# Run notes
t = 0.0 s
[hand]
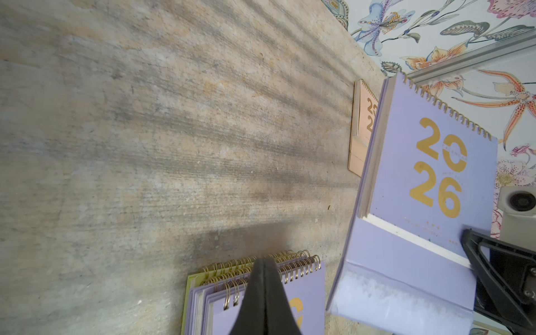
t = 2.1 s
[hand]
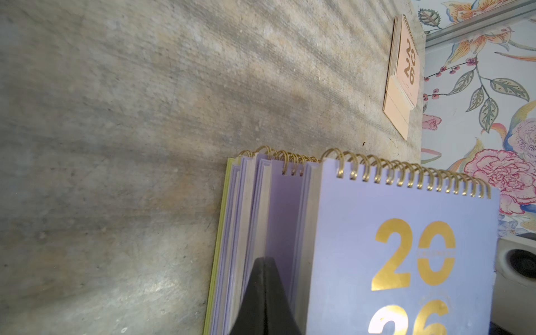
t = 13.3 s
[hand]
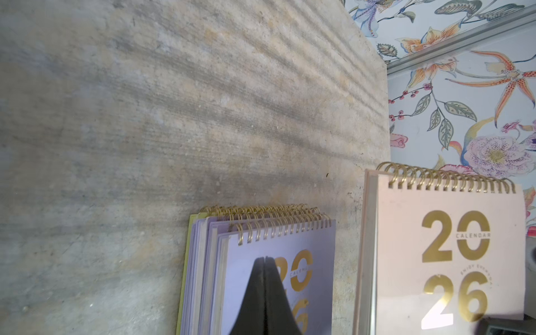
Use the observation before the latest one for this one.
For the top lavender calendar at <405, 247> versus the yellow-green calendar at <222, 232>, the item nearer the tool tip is the yellow-green calendar.
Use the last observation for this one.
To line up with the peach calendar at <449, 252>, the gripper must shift right.
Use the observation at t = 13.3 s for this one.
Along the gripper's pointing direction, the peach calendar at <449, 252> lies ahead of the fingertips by 3.6 centimetres.
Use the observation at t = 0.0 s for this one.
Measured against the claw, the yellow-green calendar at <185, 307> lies left.
